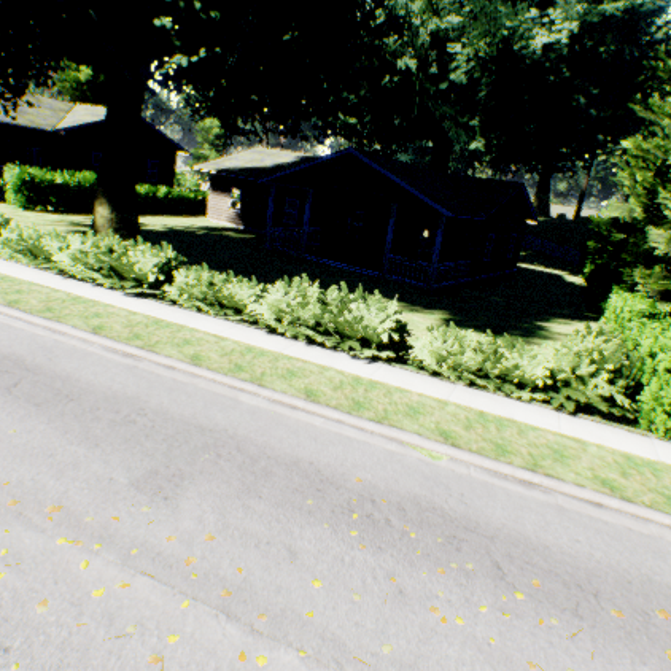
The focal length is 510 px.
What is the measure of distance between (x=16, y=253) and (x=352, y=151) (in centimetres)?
1416

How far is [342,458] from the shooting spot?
8034mm

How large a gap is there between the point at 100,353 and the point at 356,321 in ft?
18.2

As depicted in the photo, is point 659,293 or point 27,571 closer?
point 27,571

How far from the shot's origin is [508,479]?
806 centimetres

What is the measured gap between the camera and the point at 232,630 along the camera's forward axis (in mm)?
4917

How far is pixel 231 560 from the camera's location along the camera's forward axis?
18.8 ft

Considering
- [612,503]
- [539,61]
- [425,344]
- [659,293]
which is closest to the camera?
[612,503]

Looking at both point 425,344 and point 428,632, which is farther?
point 425,344

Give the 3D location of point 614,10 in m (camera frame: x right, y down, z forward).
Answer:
(17.69, -20.61, 29.48)

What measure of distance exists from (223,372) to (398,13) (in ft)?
112

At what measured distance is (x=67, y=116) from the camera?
34512mm

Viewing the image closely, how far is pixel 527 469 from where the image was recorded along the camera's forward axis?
8169 millimetres

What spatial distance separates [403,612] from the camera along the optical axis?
5.31 metres

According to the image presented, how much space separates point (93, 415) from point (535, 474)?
6.99m

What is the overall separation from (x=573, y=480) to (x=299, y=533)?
4.54 metres

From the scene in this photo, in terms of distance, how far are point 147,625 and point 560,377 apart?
944 cm

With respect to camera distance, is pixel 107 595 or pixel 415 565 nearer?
pixel 107 595

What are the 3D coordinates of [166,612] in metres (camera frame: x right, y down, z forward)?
(-1.53, 2.52, 5.03)

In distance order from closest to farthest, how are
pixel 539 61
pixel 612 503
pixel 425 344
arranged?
pixel 612 503 < pixel 425 344 < pixel 539 61

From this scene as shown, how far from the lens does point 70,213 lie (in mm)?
30084

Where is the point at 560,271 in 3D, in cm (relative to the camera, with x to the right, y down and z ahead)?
(1859, -537, 4026)

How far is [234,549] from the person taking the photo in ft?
19.4
